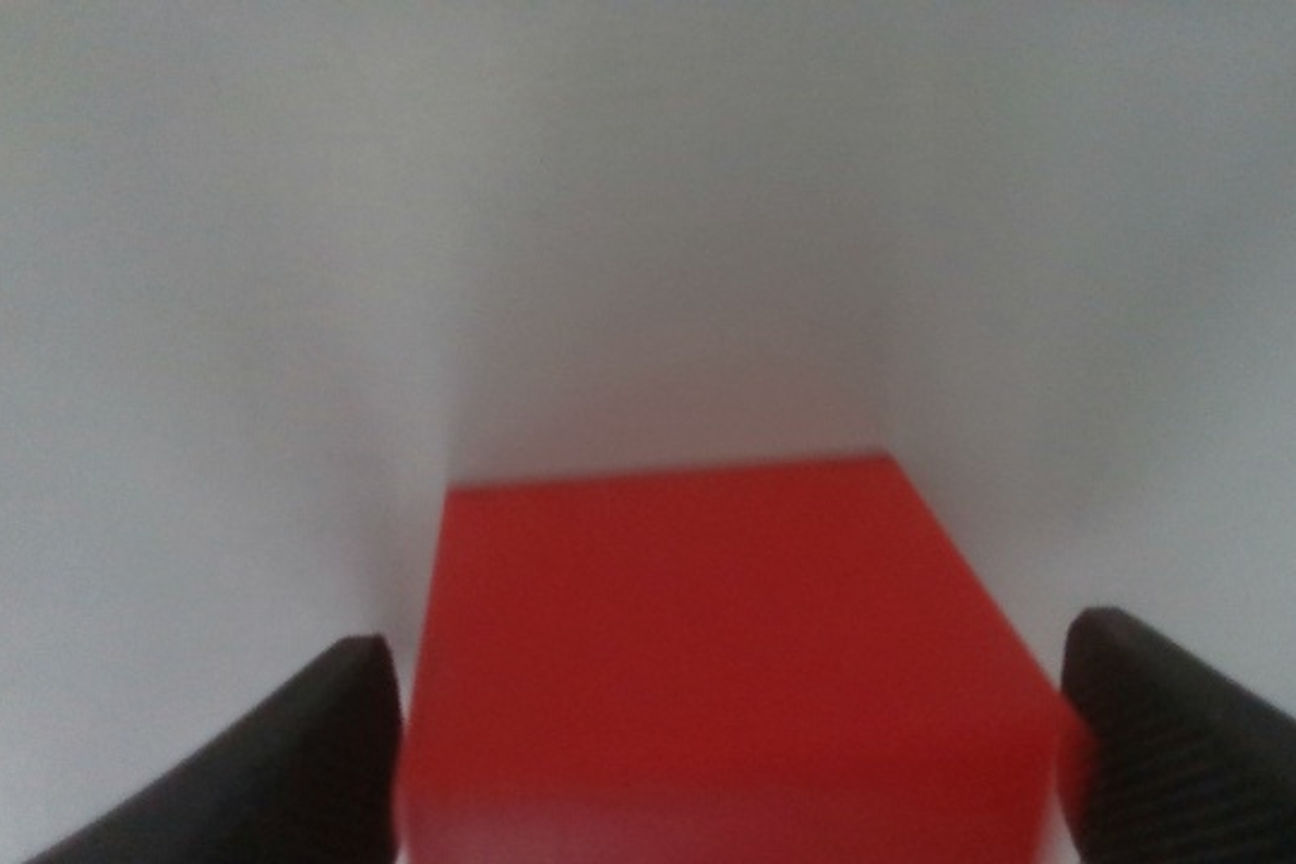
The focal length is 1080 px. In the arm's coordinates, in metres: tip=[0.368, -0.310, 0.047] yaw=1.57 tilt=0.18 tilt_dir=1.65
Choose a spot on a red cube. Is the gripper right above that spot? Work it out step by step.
Red cube: pixel (718, 661)
Where the gripper would land: (751, 698)
Error right in the image ≈ -0.006 m
Error up in the image ≈ 0.014 m
Image right, in the arm's axes = (cos(yaw), sin(yaw)) = (cos(1.57), sin(1.57)) = (0.001, 1.000)
Image up, in the arm's axes = (-sin(yaw), cos(yaw)) = (-1.000, 0.001)
Move = error right × image right + error up × image up = -0.006 × (0.001, 1.000) + 0.014 × (-1.000, 0.001) = (-0.014, -0.006) m
New position = tip + move = (0.368, -0.310) + (-0.014, -0.006) = (0.354, -0.316) m
Length of the move = √((-0.014)² + (-0.006)²) = 0.015 m
Lined up (within 0.02 m)? 0.015 < 0.02, so yes
